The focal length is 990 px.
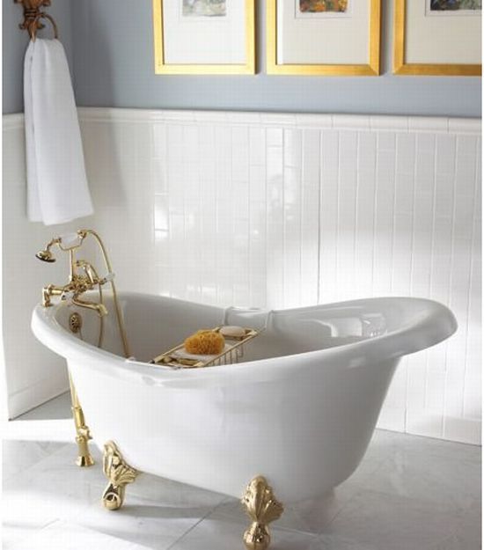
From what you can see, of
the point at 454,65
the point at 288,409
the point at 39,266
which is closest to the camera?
the point at 288,409

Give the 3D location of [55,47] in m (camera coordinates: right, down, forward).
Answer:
(-0.75, -0.91, 3.95)

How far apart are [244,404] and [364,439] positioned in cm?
45

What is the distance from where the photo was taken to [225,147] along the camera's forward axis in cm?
398

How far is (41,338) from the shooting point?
313cm

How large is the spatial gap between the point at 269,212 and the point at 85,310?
91 centimetres

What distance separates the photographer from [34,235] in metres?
4.08

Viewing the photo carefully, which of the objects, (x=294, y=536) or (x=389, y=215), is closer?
(x=294, y=536)

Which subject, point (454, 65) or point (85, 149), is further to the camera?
point (85, 149)

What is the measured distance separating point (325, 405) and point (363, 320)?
22.2 inches

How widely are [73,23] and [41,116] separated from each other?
51 cm

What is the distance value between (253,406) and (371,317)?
26.8 inches

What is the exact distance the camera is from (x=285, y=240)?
3934 millimetres

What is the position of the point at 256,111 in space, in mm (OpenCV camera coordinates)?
(57, -647, 3908)

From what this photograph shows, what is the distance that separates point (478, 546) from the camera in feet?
9.87

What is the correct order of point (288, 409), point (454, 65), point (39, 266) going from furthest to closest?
point (39, 266) → point (454, 65) → point (288, 409)

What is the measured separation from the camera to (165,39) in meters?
4.00

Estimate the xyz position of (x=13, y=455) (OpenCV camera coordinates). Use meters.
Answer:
(-0.86, 0.68, 3.70)

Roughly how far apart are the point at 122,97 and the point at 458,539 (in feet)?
7.40

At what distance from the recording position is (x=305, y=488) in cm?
294

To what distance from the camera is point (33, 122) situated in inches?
155

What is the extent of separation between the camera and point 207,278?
13.6 feet
